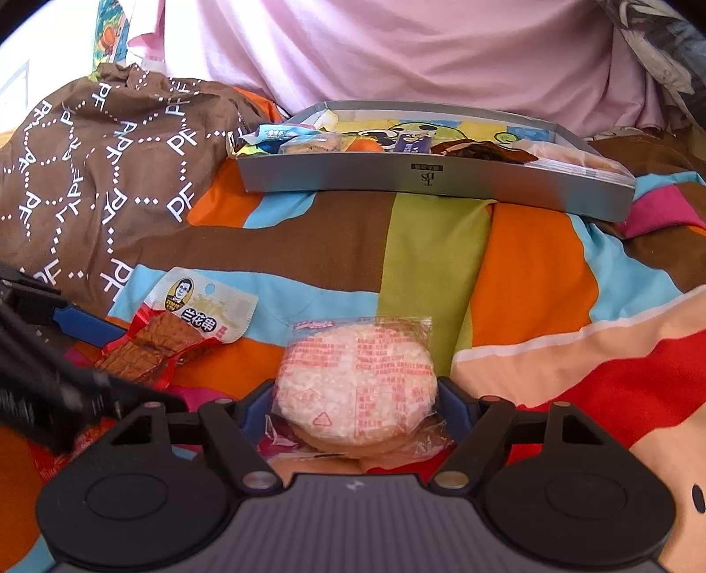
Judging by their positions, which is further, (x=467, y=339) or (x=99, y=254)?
(x=99, y=254)

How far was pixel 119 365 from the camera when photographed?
0.148m

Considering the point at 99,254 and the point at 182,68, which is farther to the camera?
the point at 182,68

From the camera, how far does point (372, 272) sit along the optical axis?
0.657 feet

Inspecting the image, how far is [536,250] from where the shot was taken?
0.627 feet

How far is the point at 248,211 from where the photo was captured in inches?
11.05

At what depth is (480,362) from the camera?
6.07 inches

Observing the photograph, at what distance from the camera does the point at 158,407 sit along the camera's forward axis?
0.267ft

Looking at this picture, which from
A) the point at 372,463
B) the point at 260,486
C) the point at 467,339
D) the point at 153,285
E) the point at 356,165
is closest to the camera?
the point at 260,486

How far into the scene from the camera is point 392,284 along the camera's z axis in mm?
195

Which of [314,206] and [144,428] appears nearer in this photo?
[144,428]

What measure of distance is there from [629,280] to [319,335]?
0.698 feet

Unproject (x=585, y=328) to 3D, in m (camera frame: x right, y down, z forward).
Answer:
(0.135, 0.014, 0.157)

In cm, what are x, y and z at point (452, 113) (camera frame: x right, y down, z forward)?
(13.7, -27.0, 39.1)

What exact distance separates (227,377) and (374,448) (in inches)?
3.66

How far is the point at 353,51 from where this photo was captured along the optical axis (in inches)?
14.37

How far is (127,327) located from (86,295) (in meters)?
0.052

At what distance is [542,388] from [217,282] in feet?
0.667

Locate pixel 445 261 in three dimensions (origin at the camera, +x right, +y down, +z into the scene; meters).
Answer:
(0.055, -0.027, 0.196)

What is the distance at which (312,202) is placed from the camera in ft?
0.858

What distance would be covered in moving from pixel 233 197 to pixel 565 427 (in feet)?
1.048

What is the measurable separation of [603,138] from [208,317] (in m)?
0.507

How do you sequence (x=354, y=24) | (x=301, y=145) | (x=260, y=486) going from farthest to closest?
1. (x=354, y=24)
2. (x=301, y=145)
3. (x=260, y=486)
